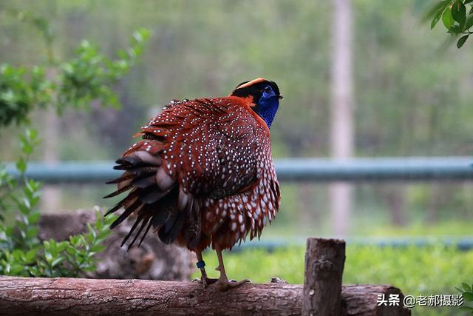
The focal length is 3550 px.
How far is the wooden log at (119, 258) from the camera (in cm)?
598.2
